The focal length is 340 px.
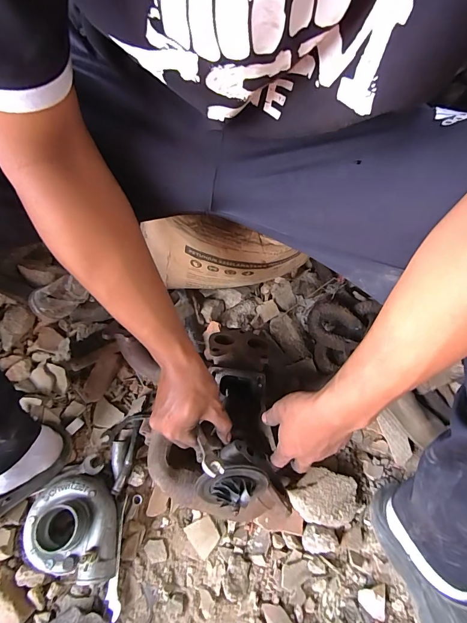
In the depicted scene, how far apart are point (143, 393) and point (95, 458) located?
12.6 centimetres

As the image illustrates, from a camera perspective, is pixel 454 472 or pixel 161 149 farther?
pixel 454 472

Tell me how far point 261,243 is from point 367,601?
54.1cm

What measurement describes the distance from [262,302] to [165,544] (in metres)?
0.431

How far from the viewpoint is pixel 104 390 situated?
0.610 metres

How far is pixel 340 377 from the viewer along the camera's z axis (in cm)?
32.9

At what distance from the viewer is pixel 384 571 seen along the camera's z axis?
1.649 feet

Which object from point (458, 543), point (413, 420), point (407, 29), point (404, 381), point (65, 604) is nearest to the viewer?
point (407, 29)

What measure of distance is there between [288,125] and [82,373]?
54.2cm

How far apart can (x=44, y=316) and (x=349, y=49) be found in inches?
24.94

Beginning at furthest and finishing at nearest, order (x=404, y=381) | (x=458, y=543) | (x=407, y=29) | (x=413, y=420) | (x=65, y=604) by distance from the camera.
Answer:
(x=413, y=420)
(x=65, y=604)
(x=458, y=543)
(x=404, y=381)
(x=407, y=29)

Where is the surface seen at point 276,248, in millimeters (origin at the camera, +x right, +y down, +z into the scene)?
(65, -95, 515)

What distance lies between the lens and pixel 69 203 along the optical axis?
282mm

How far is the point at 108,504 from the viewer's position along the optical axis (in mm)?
507

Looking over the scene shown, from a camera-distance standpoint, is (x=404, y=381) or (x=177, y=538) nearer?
(x=404, y=381)

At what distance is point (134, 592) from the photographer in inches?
19.33

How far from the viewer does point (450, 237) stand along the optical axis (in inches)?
9.32

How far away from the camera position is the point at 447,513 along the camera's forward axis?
40.7 cm

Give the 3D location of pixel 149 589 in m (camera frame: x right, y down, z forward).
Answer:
(-0.122, 0.403, 0.492)

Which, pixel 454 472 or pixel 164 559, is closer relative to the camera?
pixel 454 472

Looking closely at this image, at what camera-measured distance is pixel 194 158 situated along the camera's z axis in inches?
13.31

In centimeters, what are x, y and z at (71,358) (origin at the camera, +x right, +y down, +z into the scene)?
(-29.3, 8.5, 61.1)

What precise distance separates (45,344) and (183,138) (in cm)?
48.9
